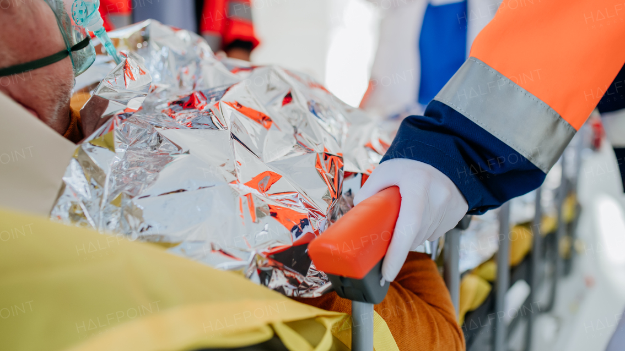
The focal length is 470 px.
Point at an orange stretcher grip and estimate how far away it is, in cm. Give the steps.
Pixel: (358, 237)
Edges: (323, 270), (399, 196)
Apparent size = sqrt((399 - 323)^2 + (270 - 196)^2) = 106 px
Real size: about 9.6 cm
Depth = focal length * real size / apparent size = 470 * 9.6 / 106 = 42.6 cm
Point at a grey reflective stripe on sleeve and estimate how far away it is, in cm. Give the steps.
Pixel: (507, 113)
Edges: (452, 76), (562, 149)
Apparent size = sqrt((562 - 452)^2 + (149 - 76)^2) = 132 px
Real size: about 14.1 cm
Depth = focal length * real size / apparent size = 470 * 14.1 / 132 = 50.2 cm
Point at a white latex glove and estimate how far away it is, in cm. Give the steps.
Pixel: (416, 207)
Edges: (394, 278), (418, 162)
Apparent size = sqrt((418 - 394)^2 + (278 - 162)^2) = 118 px
Real size: about 12.8 cm
Depth = focal length * real size / apparent size = 470 * 12.8 / 118 = 51.0 cm
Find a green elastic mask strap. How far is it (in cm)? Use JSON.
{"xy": [37, 62], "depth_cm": 49.8}
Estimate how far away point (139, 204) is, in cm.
48.2
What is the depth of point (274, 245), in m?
0.493
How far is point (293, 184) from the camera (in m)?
0.550
